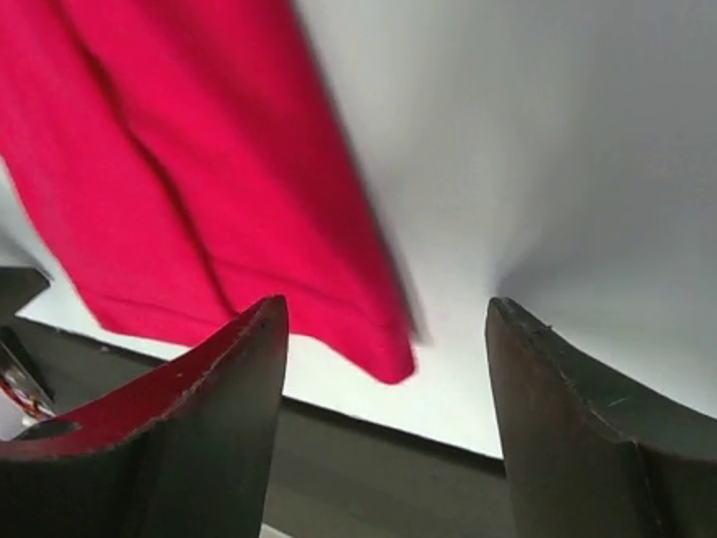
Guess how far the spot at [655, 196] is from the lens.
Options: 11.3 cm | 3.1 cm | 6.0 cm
11.3 cm
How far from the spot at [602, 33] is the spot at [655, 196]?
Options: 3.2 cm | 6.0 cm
3.2 cm
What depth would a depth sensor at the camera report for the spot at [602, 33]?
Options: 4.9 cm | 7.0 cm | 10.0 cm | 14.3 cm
10.0 cm
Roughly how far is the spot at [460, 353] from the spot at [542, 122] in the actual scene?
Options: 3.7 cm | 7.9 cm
7.9 cm
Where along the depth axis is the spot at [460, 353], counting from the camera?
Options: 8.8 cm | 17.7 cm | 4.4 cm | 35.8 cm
17.7 cm
